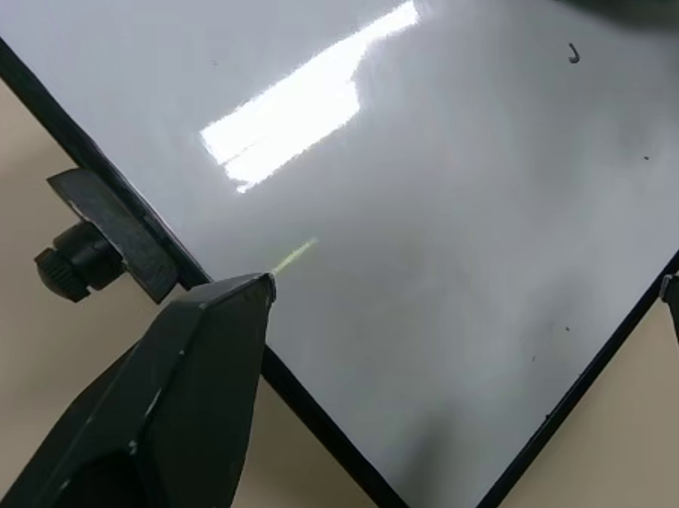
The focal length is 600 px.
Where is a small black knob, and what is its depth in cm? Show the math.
Position in the image: (82, 263)
Opposite edges: (49, 287), (106, 241)
Apparent span = sqrt((106 - 49)^2 + (287 - 241)^2) = 73 px
True span ≈ 1.1 cm
Distance = focal length * true span / apparent span = 600 * 1.1 / 73 = 9.0 cm
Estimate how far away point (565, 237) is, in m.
0.163
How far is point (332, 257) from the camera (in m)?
0.134
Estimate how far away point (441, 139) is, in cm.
15.2
